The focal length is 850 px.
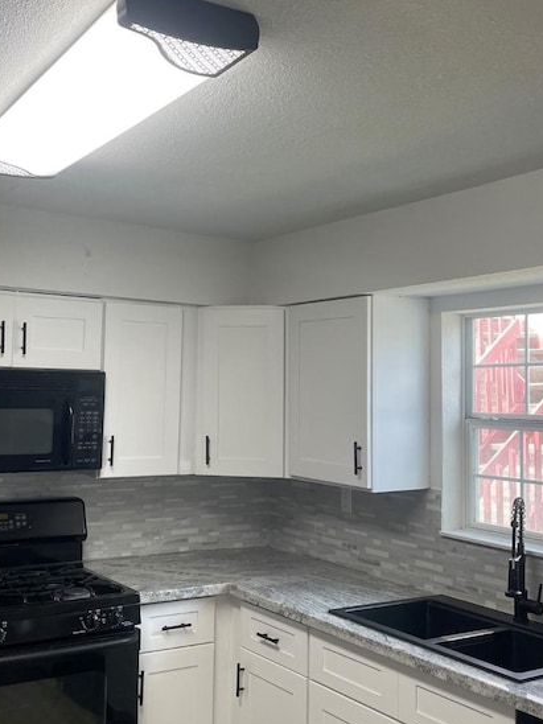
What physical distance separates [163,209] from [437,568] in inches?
70.8

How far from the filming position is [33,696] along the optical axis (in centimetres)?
292

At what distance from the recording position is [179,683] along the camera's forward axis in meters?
3.32

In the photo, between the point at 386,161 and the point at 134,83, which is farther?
the point at 386,161

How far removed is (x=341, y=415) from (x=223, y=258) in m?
1.01

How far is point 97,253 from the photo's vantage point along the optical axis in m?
3.60

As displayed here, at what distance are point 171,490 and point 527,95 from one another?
2588mm

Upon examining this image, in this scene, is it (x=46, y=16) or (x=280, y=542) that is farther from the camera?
(x=280, y=542)

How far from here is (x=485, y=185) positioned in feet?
9.53

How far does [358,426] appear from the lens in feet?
11.1

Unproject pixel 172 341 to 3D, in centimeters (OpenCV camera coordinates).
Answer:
(-45, -9, 380)

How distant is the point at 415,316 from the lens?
3.51 meters

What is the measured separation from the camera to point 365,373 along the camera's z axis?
3372 mm

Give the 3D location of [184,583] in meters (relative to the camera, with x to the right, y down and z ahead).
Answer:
(-0.35, 0.88, 3.39)

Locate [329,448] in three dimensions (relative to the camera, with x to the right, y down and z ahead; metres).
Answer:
(0.24, 0.36, 3.52)

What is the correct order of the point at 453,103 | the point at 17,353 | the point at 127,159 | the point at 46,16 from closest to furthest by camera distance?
the point at 46,16 < the point at 453,103 < the point at 127,159 < the point at 17,353

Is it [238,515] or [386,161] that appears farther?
[238,515]

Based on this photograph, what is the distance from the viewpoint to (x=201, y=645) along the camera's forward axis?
337 centimetres

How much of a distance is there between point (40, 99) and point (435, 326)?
6.61ft

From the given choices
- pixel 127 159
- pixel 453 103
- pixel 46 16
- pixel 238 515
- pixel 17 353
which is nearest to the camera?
pixel 46 16

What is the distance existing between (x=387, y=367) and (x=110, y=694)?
1.61m

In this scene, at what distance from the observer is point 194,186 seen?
3.00 m

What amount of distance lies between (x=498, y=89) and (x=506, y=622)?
1.81 m
